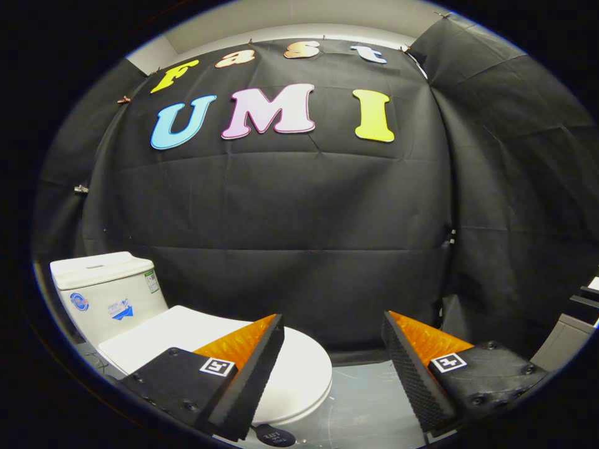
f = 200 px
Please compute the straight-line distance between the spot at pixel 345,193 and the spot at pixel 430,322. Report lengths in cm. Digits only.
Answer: 75.2
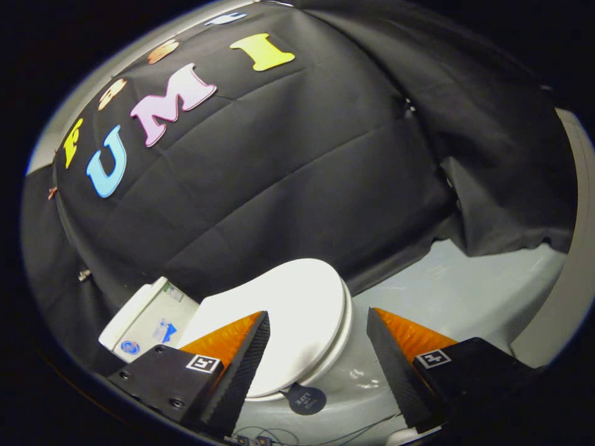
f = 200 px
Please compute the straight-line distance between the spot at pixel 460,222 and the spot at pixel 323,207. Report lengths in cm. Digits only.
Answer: 61.2
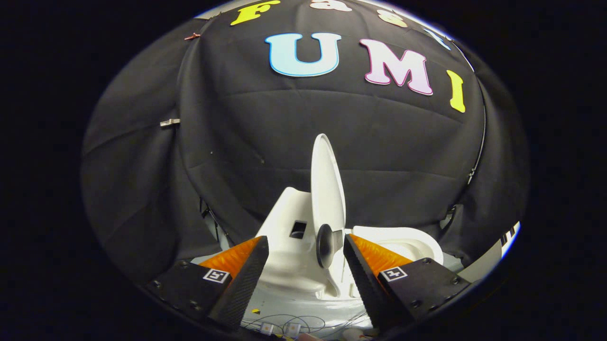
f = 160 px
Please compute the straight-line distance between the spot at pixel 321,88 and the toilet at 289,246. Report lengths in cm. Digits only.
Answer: 63.9
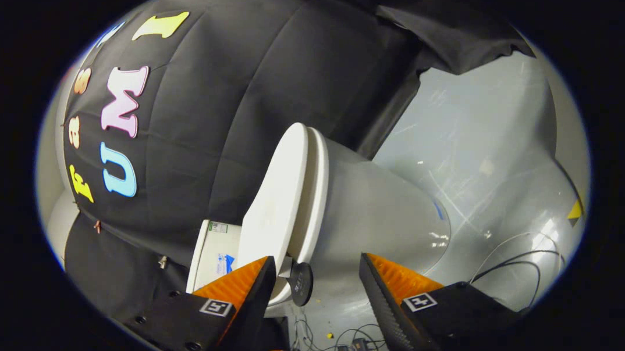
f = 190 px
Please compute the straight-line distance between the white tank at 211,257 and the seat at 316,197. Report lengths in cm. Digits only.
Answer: 49.6
